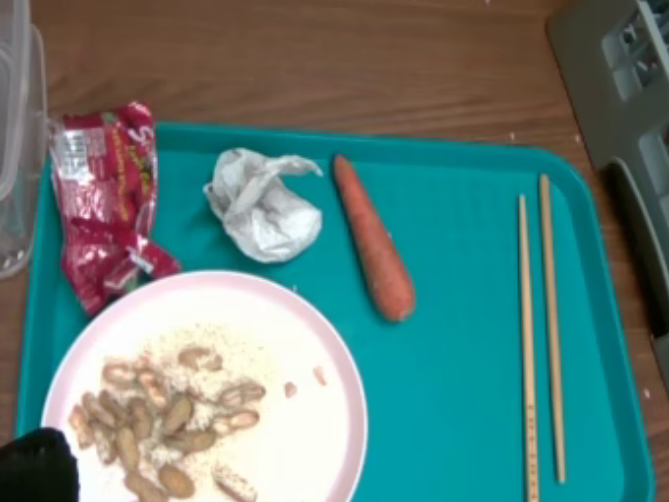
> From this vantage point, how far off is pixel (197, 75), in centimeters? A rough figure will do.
That's 49 centimeters.
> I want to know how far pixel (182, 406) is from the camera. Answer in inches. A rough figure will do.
Estimated at 15 inches.
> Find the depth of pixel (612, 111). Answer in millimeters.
The camera is 514 millimeters from pixel (612, 111).
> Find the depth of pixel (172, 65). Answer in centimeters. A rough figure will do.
Approximately 49 centimeters.
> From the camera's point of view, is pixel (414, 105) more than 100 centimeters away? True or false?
False.
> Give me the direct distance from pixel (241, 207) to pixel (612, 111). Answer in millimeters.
The distance is about 322 millimeters.
